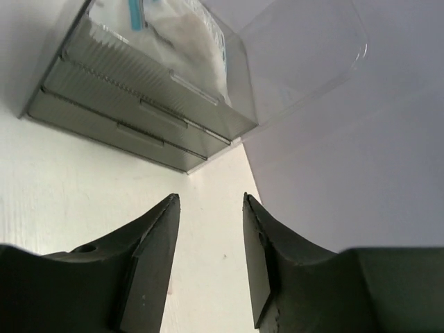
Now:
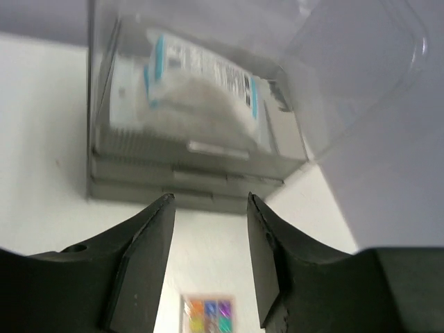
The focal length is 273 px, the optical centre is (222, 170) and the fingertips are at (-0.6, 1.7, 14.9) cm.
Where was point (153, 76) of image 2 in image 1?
out of view
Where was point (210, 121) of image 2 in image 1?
[187, 63]
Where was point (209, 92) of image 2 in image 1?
[197, 33]
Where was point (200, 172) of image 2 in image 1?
[165, 111]
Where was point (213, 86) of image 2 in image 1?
[203, 28]
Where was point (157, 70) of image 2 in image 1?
out of view
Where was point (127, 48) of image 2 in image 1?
out of view
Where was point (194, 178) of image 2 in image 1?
[157, 117]
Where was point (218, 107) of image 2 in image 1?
[199, 52]
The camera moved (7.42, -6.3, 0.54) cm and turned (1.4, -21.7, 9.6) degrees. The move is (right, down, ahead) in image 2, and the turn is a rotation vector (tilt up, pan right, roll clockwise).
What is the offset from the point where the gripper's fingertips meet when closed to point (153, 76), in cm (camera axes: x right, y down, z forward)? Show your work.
In image 1: out of view, so can't triangulate
Depth ≈ 26.8 cm
Right of the camera = (x − centre x) × depth / focal length = (153 − 222) × 26.8 / 273 = -6.8 cm
Down from the camera = (y − centre y) × depth / focal length = (76 − 170) × 26.8 / 273 = -9.2 cm
Offset = (right, down, depth) − fingertips = (-6.8, -9.2, 26.8) − (-0.6, 1.7, 14.9) = (-6.2, -10.9, 11.9) cm
Would closing now pinch that exact spot? no
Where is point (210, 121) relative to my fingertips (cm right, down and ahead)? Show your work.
In image 1: (187, 63)
Lens distortion: small
Corrected for the turn = (187, 63) rotated by (-1.4, 21.7, -9.6) degrees = (274, 68)
Shift in x = 274 − 210 = 64 px
Pixels from centre = 274 − 222 = 52 px
Depth = (focal length × move right − pixels from centre × move ahead) / shift = (273 × 7.42 − 52 × 0.54) / 64 = (2025.66 − 28.08) / 64 = 1997.58 / 64 = 31.2 cm
Right of the camera = (x − centre x) × depth / focal length = (210 − 222) × 31.2 / 273 = -1.4 cm
Down from the camera = (y − centre y) × depth / focal length = (121 − 170) × 31.2 / 273 = -5.6 cm
Offset = (right, down, depth) − fingertips = (-1.4, -5.6, 31.2) − (-0.6, 1.7, 14.9) = (-0.8, -7.3, 16.3) cm
Would closing now pinch that exact spot? no
